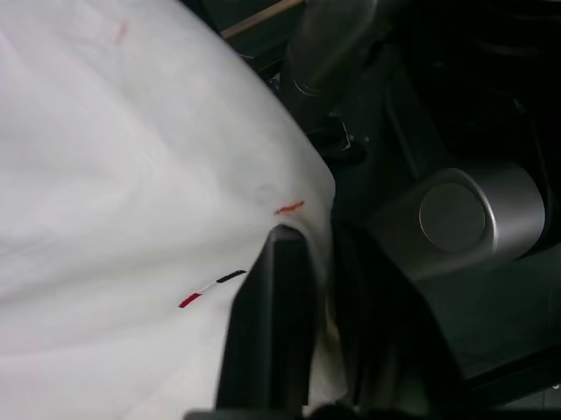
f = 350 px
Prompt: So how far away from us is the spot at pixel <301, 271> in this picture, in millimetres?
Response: 73

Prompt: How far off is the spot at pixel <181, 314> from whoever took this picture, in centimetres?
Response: 11.0

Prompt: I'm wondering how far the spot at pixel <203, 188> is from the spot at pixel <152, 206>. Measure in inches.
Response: 0.8

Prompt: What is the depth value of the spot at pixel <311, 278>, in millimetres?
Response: 74

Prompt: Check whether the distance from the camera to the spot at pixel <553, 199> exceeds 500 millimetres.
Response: No

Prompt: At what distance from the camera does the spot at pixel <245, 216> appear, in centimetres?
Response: 10.4

